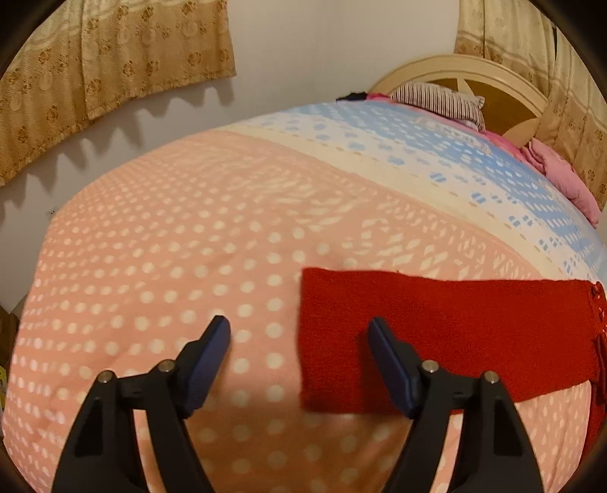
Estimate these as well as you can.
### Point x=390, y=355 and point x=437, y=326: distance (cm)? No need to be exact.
Approx. 7cm.

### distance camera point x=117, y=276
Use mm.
Approx. 151mm.

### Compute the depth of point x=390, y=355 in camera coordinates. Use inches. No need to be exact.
Approx. 3in.

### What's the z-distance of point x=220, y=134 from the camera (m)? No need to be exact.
Approx. 0.39m.

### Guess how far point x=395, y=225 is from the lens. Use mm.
Approx. 204mm.

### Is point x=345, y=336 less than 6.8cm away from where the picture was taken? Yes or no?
No.

